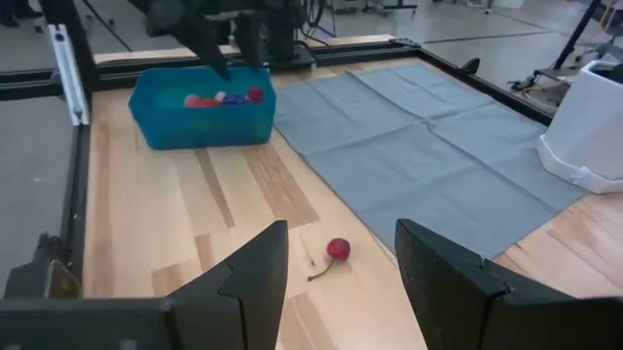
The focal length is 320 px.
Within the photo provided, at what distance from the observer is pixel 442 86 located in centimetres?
68.2

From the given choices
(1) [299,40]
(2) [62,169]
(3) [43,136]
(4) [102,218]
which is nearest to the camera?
(4) [102,218]

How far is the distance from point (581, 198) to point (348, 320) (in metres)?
0.380

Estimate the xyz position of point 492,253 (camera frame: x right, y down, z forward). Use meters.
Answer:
(0.195, 0.083, 0.341)

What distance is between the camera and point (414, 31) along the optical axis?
397.7 cm

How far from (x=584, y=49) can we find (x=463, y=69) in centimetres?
399.7

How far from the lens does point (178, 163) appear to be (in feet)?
1.352

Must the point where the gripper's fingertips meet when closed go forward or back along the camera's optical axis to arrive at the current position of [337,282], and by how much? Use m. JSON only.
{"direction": "forward", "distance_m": 0.190}

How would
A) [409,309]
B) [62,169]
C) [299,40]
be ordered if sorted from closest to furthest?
[409,309]
[62,169]
[299,40]

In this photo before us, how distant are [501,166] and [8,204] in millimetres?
625

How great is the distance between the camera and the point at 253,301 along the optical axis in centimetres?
6.4

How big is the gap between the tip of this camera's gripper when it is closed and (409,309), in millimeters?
216

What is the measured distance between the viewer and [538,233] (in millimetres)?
368

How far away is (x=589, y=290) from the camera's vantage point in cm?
31.4

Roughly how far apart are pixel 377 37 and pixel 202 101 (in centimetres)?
59.9

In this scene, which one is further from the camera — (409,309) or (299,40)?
(299,40)

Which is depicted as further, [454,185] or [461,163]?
[461,163]

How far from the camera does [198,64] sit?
0.626m

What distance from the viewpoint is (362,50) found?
2.590 ft

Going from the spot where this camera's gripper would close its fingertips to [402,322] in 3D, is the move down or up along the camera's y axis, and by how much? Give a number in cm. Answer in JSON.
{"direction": "down", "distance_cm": 10.9}

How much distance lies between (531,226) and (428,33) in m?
4.254

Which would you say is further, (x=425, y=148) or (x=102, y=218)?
(x=425, y=148)

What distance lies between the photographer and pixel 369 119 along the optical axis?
54.2 centimetres

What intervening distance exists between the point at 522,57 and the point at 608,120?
3.977 meters

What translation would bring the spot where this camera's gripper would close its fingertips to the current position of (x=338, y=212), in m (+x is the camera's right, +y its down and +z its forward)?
(0.020, 0.023, 0.260)

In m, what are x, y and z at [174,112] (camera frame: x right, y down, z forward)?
(-0.173, -0.081, 0.395)

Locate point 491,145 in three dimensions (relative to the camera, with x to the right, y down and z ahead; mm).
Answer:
(290, -51, 508)
